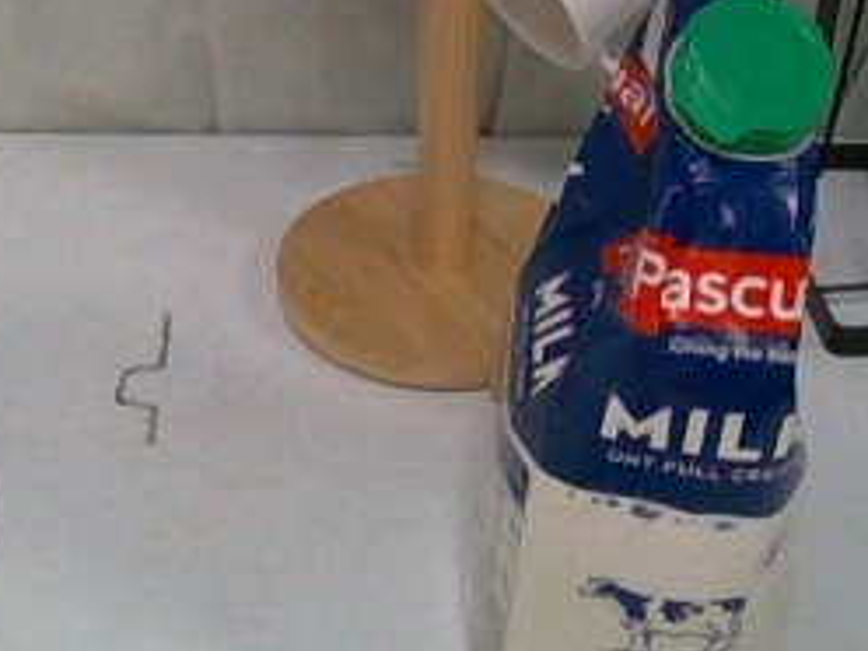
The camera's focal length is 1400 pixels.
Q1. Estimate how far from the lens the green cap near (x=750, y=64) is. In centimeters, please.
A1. about 26.5cm

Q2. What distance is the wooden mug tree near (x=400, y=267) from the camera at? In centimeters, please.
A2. about 52.6cm

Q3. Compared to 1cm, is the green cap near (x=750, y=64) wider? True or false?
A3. true

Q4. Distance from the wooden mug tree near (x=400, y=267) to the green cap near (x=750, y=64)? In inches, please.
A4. about 10.9in

